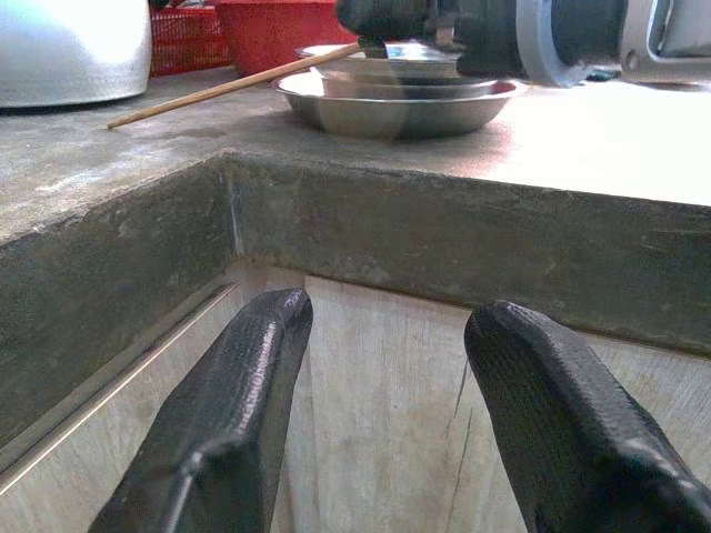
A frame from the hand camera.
- the surface at (392, 509) distance from viewpoint: 43.3 cm
- larger camera distance the surface at (602, 341) or the surface at (263, 250): The surface at (263, 250)
- estimated 3D distance, the surface at (296, 133) to the surface at (153, 244): 13.1 cm
- depth to the surface at (296, 133): 31.3 cm
- more distant of the surface at (141, 223) / the surface at (239, 223): The surface at (239, 223)
- the surface at (153, 244) observed depth: 23.1 cm
